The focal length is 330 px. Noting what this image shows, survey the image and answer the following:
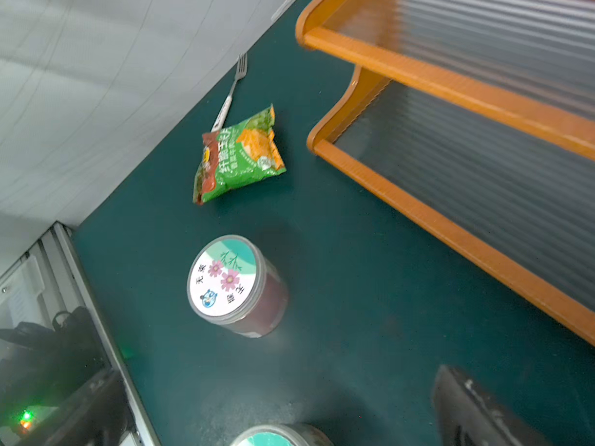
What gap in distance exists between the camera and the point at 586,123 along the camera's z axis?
0.216 metres

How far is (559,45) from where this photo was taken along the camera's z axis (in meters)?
0.260

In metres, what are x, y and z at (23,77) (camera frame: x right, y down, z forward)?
(-0.409, -0.203, 0.449)

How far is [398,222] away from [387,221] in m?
0.013

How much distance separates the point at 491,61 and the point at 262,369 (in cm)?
35.1

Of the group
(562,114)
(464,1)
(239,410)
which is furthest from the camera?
(239,410)

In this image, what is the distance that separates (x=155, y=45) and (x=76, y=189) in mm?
285

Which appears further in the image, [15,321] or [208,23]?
[208,23]

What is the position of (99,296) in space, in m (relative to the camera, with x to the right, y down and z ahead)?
(-0.303, 0.104, 0.487)

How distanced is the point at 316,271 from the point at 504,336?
19.0 cm

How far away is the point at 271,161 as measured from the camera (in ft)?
1.512

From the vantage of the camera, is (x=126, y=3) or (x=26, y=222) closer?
(x=126, y=3)

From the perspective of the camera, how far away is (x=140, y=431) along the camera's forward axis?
0.374 metres

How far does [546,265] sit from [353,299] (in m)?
0.184

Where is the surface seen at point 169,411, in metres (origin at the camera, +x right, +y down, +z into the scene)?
(-0.148, 0.201, 0.378)

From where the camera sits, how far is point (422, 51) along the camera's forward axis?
0.303 meters

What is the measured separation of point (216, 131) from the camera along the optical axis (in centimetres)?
51.9

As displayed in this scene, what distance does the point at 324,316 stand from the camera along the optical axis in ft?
1.233

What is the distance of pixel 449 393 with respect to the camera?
9.7cm

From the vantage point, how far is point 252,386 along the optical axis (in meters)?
0.365

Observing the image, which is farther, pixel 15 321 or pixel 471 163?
pixel 15 321

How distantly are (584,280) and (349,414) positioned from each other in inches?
9.53

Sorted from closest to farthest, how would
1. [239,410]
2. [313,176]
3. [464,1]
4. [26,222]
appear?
1. [464,1]
2. [239,410]
3. [313,176]
4. [26,222]
